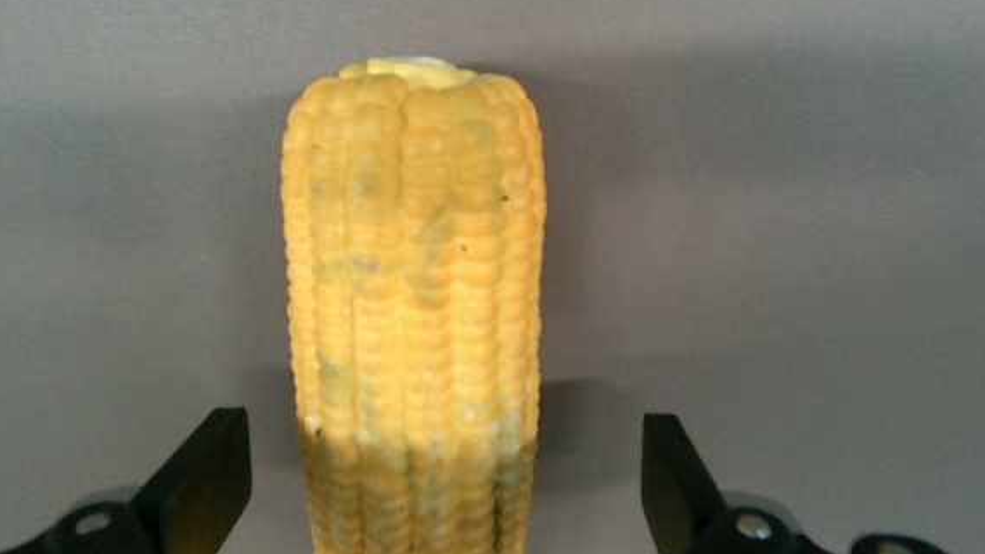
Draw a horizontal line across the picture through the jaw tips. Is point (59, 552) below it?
Yes.
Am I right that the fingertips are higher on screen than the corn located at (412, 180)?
No.
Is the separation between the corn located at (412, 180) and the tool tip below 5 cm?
No.
